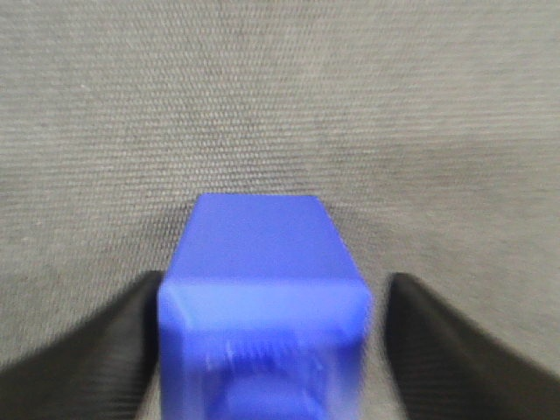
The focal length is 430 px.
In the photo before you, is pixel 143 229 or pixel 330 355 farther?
pixel 143 229

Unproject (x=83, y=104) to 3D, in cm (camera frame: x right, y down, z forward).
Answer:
(-6.8, -3.2, 15.1)

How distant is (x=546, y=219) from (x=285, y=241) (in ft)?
0.394

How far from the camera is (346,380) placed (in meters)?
0.103

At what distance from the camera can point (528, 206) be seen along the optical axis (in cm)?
17.5

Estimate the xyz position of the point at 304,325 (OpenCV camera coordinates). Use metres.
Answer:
(0.005, 0.029, 0.098)

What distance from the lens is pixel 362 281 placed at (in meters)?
0.100

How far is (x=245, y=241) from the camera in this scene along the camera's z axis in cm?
11.9

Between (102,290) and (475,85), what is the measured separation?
0.526ft

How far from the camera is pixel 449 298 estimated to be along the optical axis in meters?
0.182

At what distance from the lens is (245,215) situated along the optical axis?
0.455 feet

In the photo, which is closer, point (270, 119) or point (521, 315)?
point (270, 119)

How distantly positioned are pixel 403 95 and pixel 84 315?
0.485ft

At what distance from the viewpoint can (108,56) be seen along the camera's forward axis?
14.8 cm

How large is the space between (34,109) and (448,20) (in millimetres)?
147

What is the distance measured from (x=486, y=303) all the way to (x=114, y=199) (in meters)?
0.156

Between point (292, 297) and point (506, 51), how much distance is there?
0.412ft

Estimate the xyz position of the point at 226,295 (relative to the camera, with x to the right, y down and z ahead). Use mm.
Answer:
(-12, 22, 95)

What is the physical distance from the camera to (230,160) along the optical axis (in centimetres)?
16.0

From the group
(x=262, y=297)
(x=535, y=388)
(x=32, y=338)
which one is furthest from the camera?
(x=32, y=338)

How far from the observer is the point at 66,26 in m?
0.144

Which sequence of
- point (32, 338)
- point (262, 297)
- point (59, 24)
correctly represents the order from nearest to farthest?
point (262, 297) < point (59, 24) < point (32, 338)

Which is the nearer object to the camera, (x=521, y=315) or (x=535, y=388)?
(x=535, y=388)
